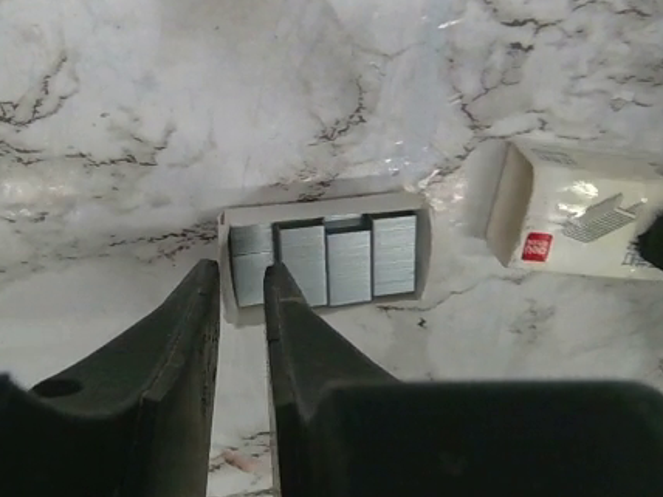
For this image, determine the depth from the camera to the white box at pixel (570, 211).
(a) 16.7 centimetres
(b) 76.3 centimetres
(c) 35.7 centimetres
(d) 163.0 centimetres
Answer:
a
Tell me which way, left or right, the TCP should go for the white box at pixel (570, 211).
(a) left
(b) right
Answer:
b
